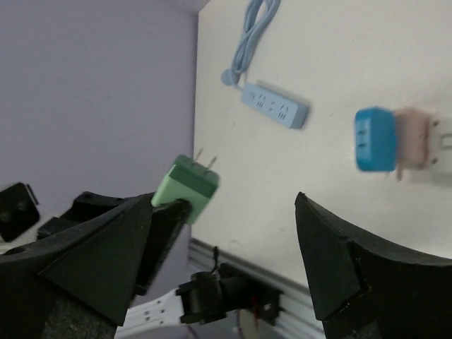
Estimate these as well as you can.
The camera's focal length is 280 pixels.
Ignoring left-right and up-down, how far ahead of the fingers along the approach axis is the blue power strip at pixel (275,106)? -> 33.1cm.
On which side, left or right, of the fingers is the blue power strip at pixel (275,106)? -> Right.
